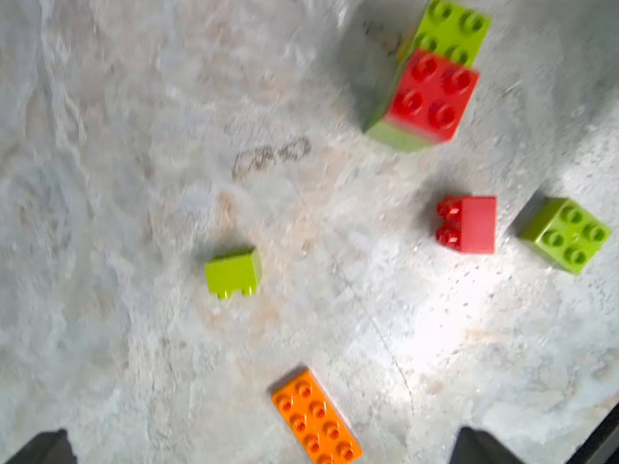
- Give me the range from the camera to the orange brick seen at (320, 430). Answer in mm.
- approximately 277 millimeters
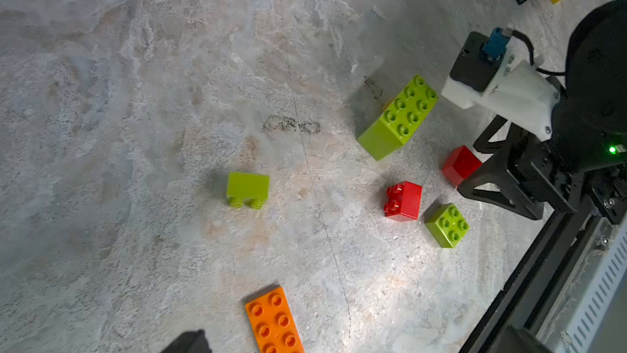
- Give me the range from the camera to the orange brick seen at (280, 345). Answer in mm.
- approximately 248 millimeters
